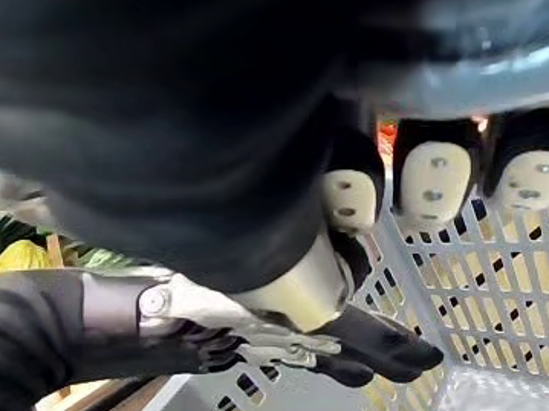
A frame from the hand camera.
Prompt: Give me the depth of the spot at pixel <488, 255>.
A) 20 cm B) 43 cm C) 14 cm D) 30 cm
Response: D

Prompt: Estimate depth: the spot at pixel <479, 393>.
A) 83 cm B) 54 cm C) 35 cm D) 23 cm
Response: C

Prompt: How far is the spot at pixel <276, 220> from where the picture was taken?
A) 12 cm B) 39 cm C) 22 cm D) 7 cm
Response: D

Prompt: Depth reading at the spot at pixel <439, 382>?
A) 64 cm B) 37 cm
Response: B

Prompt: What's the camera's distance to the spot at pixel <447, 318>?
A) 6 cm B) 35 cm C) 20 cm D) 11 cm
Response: B

